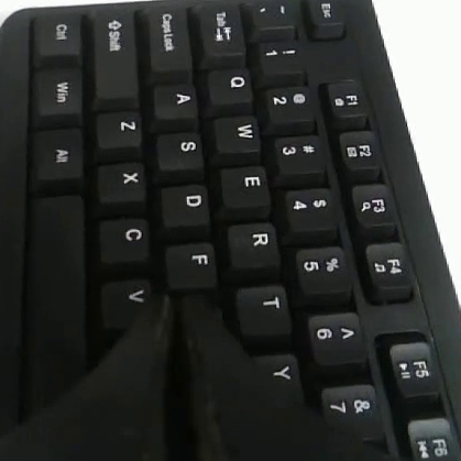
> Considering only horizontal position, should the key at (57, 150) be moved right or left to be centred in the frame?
right
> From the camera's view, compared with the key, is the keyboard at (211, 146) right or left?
right
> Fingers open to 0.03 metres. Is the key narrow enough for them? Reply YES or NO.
YES
